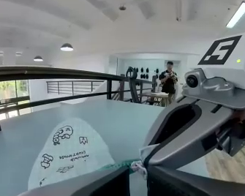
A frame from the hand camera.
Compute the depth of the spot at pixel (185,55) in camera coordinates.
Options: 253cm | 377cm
377cm
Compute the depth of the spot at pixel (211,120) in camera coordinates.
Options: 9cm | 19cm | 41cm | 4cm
9cm
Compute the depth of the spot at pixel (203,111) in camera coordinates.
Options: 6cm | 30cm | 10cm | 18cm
10cm
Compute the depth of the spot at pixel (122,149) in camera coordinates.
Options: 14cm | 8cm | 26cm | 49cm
26cm
